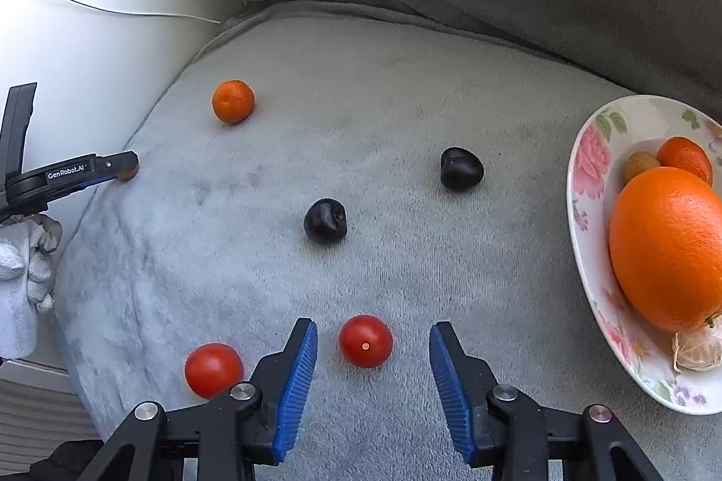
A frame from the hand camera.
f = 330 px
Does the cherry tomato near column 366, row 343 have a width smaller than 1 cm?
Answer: No
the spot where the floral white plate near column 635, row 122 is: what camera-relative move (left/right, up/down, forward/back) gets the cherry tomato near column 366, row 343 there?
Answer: 15.8 cm right, 11.5 cm up and 0.1 cm back
